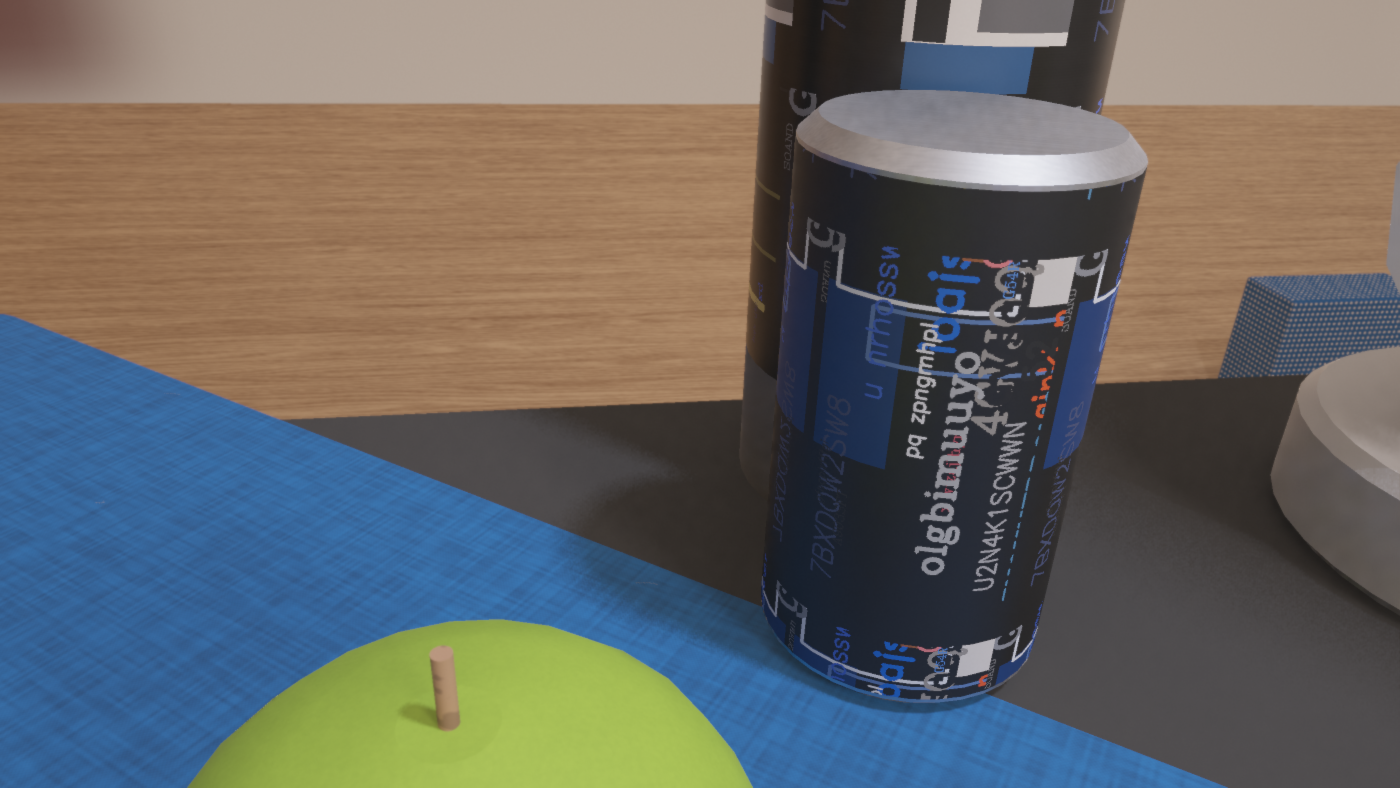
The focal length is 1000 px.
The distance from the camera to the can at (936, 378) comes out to 182 millimeters.
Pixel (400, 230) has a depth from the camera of 2812 millimeters.
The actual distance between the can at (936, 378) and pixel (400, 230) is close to 2812 millimeters.
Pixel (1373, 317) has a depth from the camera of 1873 millimeters.
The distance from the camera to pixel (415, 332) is 2195 millimeters.
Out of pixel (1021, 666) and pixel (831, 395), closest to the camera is pixel (831, 395).
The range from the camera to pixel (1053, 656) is 240 millimeters.
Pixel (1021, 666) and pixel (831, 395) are 84 millimeters apart.
